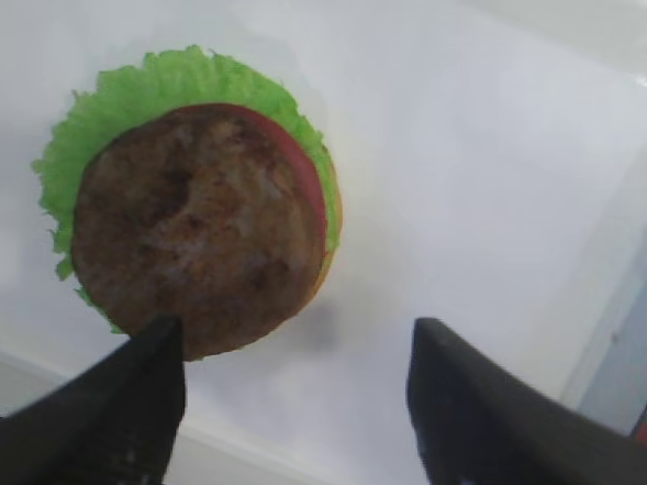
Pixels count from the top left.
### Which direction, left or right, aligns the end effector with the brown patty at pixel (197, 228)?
Going by the photo, left.

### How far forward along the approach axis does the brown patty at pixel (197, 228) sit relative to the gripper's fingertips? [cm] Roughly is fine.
7 cm or so.

